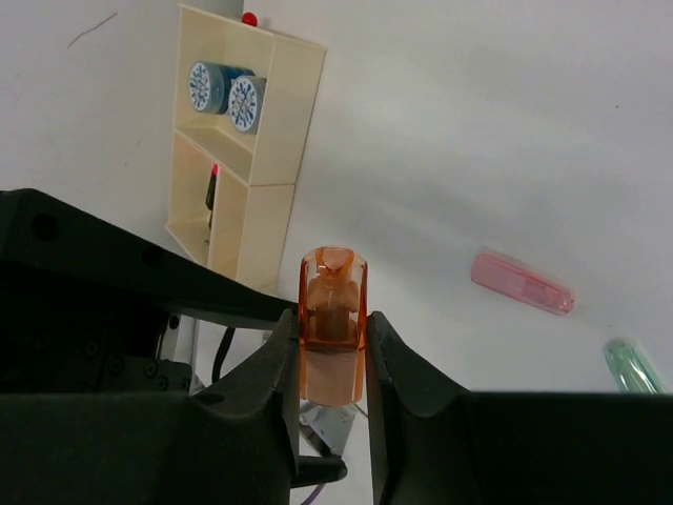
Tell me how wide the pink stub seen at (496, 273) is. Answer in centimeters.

2.8

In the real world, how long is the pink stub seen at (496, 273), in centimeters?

8.3

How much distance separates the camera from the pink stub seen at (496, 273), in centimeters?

34.9

